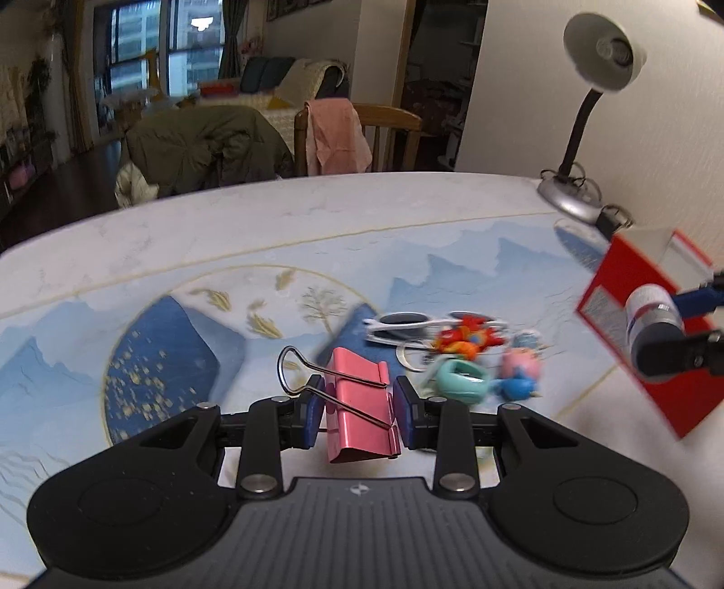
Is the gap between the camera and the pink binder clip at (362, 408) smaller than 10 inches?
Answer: Yes
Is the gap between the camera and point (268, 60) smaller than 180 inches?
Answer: Yes
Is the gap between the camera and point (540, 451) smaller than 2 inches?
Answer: No
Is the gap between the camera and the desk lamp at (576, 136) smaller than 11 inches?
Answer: No
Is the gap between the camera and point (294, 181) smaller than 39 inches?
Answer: Yes
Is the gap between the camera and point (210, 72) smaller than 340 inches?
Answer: Yes
